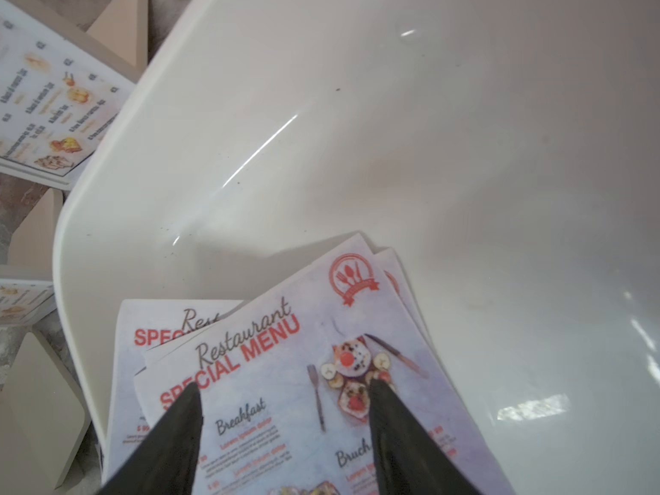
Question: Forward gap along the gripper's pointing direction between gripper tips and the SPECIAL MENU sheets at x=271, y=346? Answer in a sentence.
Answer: The remaining forward travel before the fingers are even with the SPECIAL MENU sheets at x=271, y=346 is 5.2 centimetres.

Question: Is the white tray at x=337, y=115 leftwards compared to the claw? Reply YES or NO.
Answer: NO.

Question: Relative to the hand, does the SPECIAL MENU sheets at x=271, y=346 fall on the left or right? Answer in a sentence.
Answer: The side of the gripper that the SPECIAL MENU sheets at x=271, y=346 is on is the left.

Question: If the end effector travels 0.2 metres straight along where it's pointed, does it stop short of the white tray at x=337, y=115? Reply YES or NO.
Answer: NO.

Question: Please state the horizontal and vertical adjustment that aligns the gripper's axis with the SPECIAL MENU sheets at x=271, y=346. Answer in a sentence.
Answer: The in-plane displacement from the gripper axis to the SPECIAL MENU sheets at x=271, y=346 amounts to 1.0 centimetres left and 3.3 centimetres down.

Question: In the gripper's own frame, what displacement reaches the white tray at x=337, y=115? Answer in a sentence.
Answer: Using the gripper's own axes, the move from the fingertips to the white tray at x=337, y=115 is 2.3 centimetres right, 7.4 centimetres up and 9.1 centimetres forward.

